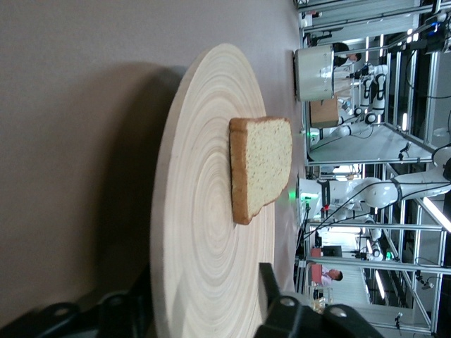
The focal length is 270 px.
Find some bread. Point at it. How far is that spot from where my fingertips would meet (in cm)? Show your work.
Where the fingertips would meet: at (210, 275), depth ≈ 16.4 cm
Bread: at (261, 141), depth ≈ 30.6 cm
Ahead = object depth − fingertip depth = 30.6 − 16.4 = 14.2 cm
Right of the fingertips ≈ 4.8 cm
Down from the fingertips ≈ -9.7 cm
Total distance = √(ahead² + right² + down²) = √(14.2² + 4.8² + (-9.7)²) = 17.9 cm
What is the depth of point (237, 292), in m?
0.29
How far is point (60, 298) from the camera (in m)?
0.12
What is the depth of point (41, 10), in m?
0.11
